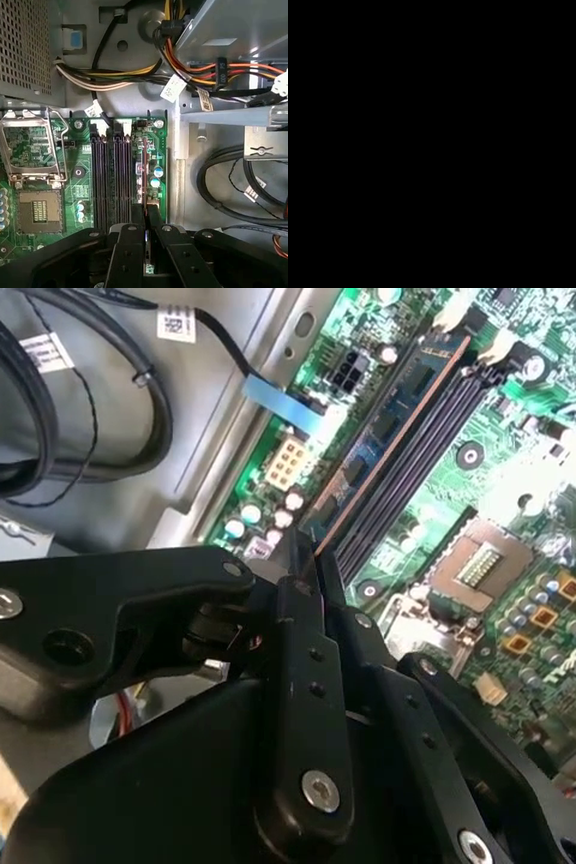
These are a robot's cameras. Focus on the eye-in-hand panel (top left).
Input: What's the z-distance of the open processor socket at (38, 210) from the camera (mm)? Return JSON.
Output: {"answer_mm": 214}
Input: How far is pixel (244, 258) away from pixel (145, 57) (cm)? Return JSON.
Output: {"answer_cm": 17.9}
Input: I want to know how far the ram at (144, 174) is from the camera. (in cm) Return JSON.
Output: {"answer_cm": 21.0}
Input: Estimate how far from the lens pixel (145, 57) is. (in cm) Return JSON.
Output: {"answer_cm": 21.7}
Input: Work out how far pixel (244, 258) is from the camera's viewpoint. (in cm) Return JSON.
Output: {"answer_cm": 9.3}
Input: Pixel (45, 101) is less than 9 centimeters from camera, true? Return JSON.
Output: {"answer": false}
